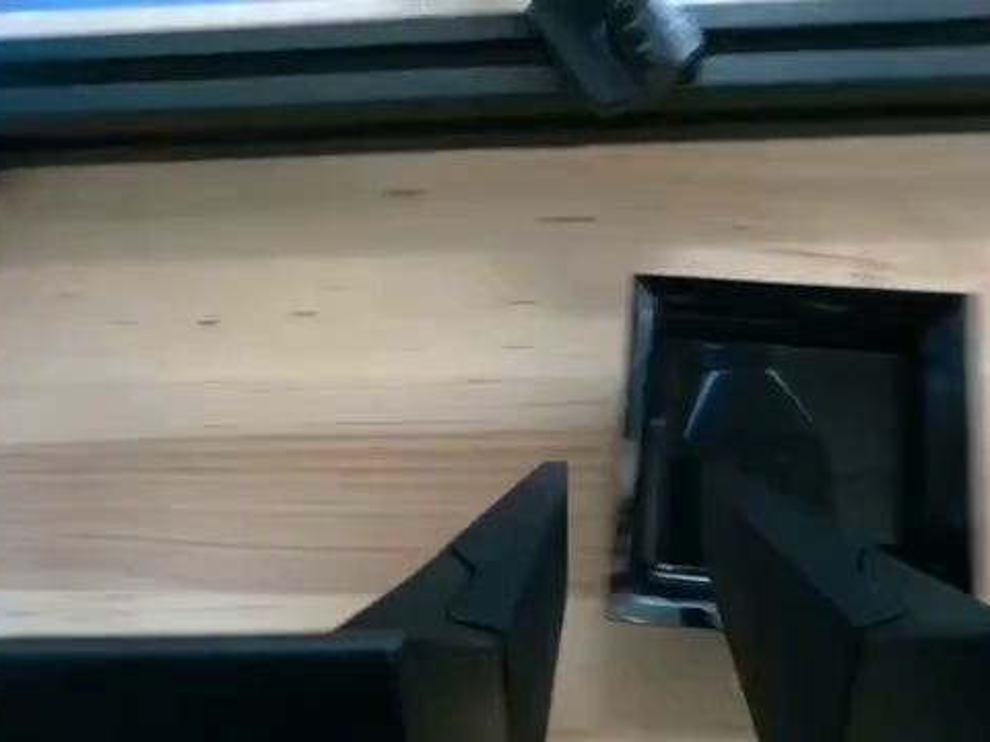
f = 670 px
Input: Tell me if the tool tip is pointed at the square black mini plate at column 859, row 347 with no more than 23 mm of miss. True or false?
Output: False.
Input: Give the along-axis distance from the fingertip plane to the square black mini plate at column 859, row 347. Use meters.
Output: 0.03 m.
